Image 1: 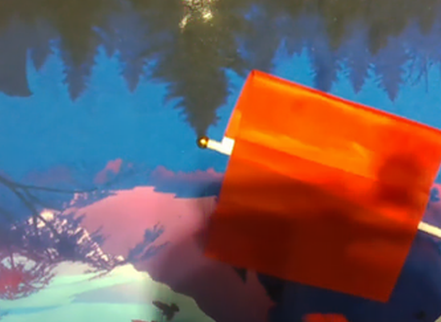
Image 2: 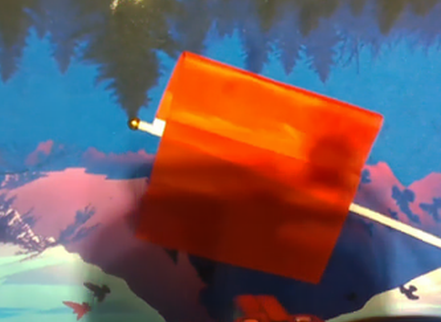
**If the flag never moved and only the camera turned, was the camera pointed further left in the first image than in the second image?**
yes

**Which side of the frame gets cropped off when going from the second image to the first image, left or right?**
right

